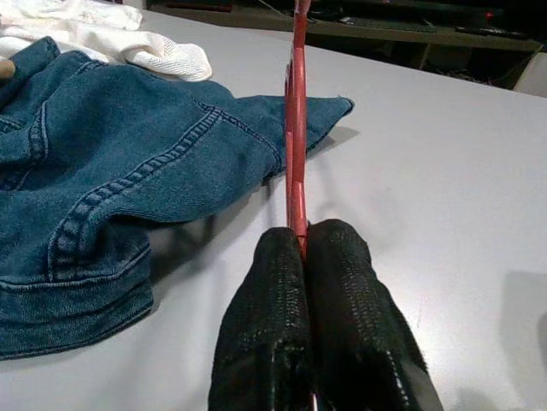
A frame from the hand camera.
depth at the surface at (26, 119) ... 10.5 inches
viewer distance to the surface at (395, 135) ... 14.8 inches
the surface at (97, 209) distance from viewpoint ... 5.9 inches
nearest to cam (the surface at (64, 65)|the surface at (527, 337)) ... The surface at (527, 337)
camera range to the surface at (145, 267) ... 7.2 inches
the surface at (117, 203) z-depth ... 6.2 inches
est. distance the surface at (527, 337) to the surface at (64, 65) ... 15.9 inches
